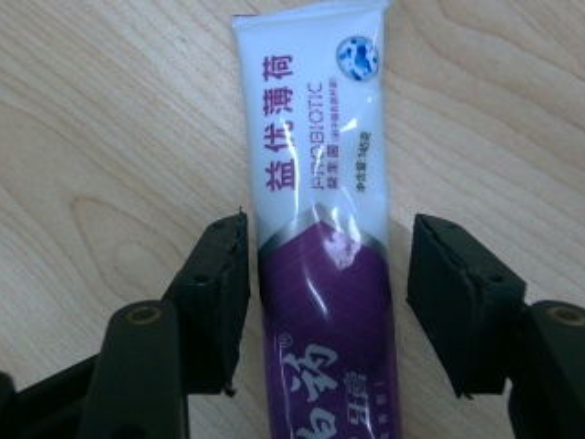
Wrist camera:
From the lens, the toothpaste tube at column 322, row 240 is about 10 cm away.
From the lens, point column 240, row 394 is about 12 cm away.
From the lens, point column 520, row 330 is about 7 cm away.
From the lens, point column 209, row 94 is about 12 cm away.
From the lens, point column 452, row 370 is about 8 cm away.
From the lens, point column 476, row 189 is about 12 cm away.
